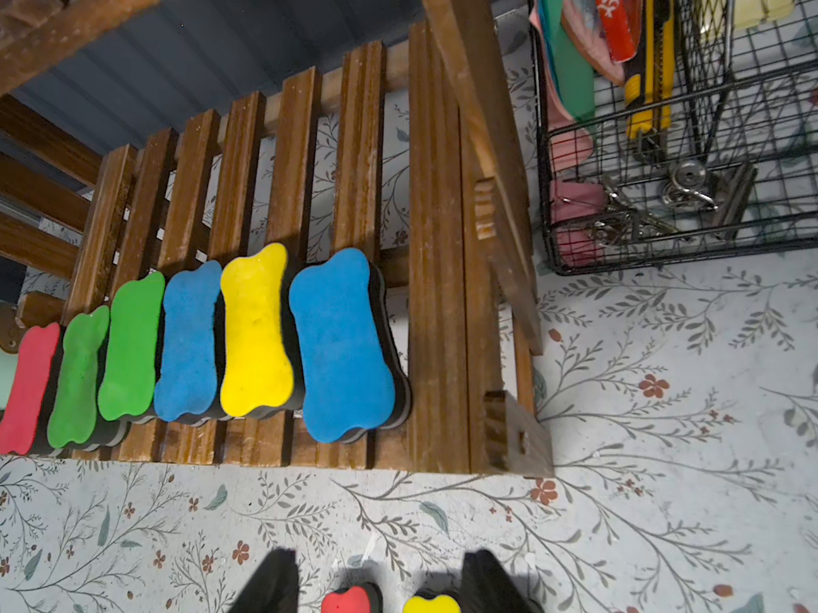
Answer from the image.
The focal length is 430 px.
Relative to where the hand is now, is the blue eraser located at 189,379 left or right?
Easy: left.
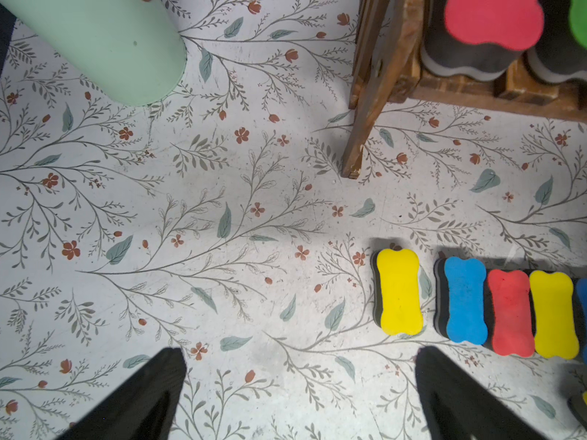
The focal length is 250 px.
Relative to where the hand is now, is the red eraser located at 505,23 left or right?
Easy: right.
